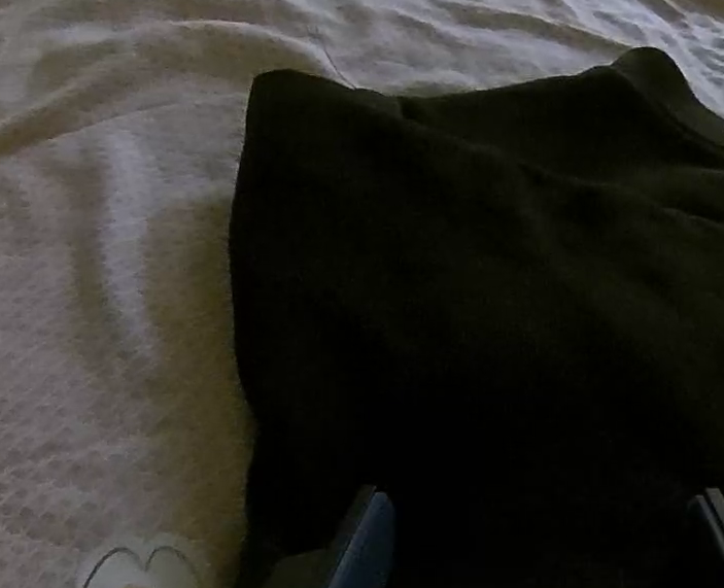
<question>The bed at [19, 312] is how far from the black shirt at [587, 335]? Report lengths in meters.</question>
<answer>It's about 0.147 m.</answer>
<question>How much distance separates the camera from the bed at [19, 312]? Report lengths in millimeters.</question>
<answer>Roughly 156 mm from the viewpoint.</answer>
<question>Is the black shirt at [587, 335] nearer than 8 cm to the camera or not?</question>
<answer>nope</answer>
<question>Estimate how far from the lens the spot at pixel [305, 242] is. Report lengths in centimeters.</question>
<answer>I'd estimate 15.3 cm.</answer>
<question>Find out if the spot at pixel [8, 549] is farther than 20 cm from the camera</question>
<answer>nope</answer>
